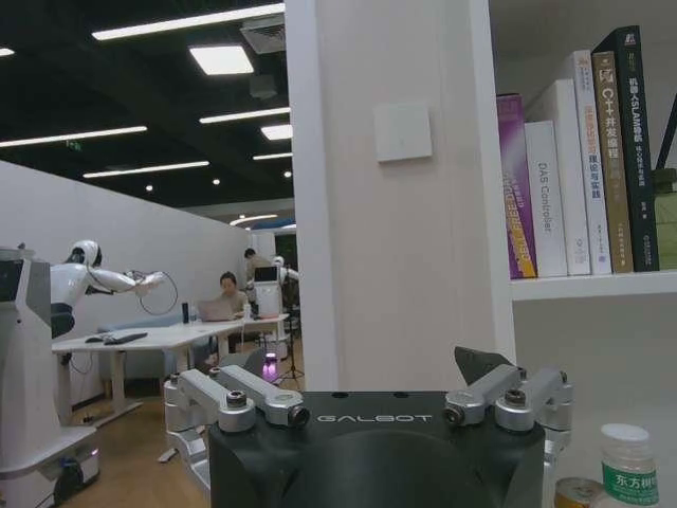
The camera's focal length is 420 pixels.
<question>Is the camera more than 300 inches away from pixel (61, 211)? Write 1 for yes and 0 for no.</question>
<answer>0</answer>
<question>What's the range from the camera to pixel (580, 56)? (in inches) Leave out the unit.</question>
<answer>17.2</answer>
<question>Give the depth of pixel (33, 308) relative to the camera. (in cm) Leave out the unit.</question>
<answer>206.3</answer>
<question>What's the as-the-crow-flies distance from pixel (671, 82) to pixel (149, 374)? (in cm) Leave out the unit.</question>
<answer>428.1</answer>
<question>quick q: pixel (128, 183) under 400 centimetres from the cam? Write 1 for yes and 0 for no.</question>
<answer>0</answer>
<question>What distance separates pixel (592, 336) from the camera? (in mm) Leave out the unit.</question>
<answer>597</answer>
